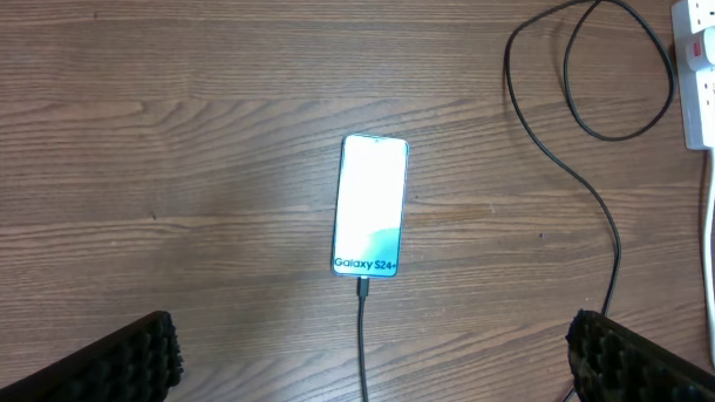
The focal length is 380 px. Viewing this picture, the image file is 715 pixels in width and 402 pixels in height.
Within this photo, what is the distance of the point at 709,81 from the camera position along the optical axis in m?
0.500

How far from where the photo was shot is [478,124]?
18.40 inches

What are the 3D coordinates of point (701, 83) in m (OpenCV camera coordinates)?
(0.460, -0.157, 0.499)

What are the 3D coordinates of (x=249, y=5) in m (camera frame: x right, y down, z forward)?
(-0.121, -0.219, 0.424)

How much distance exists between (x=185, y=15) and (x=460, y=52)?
319mm

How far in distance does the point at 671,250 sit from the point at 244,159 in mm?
574

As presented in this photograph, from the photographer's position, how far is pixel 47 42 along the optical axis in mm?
387

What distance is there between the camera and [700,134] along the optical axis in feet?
1.654

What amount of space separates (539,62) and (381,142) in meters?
0.241

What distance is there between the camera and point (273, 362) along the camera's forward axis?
1.369ft

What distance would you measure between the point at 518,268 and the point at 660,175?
0.822ft

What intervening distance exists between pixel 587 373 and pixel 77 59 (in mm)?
495

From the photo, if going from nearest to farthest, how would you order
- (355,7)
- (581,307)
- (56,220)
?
(56,220)
(355,7)
(581,307)

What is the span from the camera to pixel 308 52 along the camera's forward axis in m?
0.434

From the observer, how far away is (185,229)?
40.5 cm

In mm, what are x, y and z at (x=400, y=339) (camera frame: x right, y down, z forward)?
(50, 161, 442)

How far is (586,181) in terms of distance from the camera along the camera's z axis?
0.493m

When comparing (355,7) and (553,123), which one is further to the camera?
(553,123)

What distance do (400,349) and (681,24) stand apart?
0.577 m

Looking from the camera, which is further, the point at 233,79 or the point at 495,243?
the point at 495,243

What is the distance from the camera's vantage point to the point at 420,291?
1.470 feet

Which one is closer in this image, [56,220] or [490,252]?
[56,220]

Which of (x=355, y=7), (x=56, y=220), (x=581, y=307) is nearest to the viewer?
(x=56, y=220)
